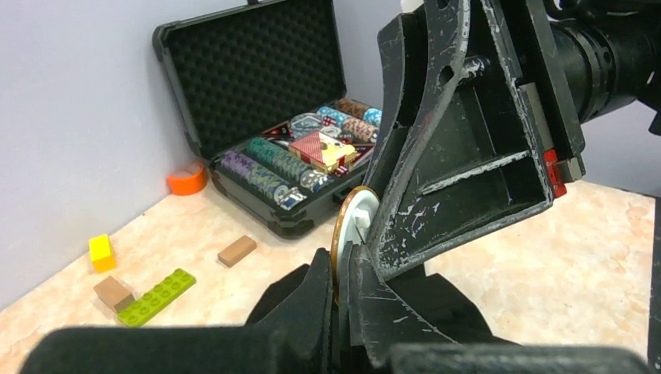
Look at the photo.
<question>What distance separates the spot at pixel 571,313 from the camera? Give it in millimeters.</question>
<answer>about 495 mm</answer>
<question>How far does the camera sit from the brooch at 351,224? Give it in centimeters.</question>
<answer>about 14.5 cm</answer>
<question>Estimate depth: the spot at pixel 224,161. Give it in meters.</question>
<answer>about 0.706 m</answer>
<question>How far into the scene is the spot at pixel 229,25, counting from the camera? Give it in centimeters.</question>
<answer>about 68.6 cm</answer>
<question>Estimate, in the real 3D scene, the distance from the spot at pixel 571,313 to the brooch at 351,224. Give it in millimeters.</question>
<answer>about 468 mm</answer>
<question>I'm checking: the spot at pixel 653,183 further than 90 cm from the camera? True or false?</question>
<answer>false</answer>
